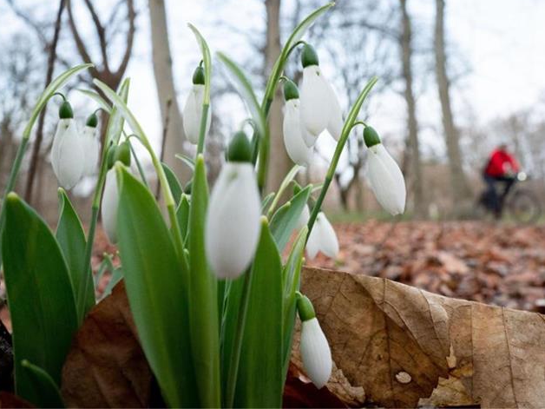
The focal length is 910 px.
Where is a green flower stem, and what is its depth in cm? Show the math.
Location: (338, 151)
Edge pixels: (305, 243), (375, 76)
Apparent span = sqrt((375 - 305)^2 + (243 - 76)^2) = 181 px
Real span ≈ 4.5 cm
Depth = focal length * real span / apparent span = 910 * 4.5 / 181 = 22.6 cm
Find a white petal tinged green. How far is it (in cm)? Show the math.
Location: (233, 220)
Edge pixels: (226, 277), (239, 162)
Apparent span = sqrt((239 - 226)^2 + (277 - 162)^2) = 116 px
Real span ≈ 2.2 cm
Depth = focal length * real span / apparent span = 910 * 2.2 / 116 = 17.3 cm
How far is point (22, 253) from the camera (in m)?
0.211
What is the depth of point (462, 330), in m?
0.264
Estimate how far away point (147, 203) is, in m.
0.203
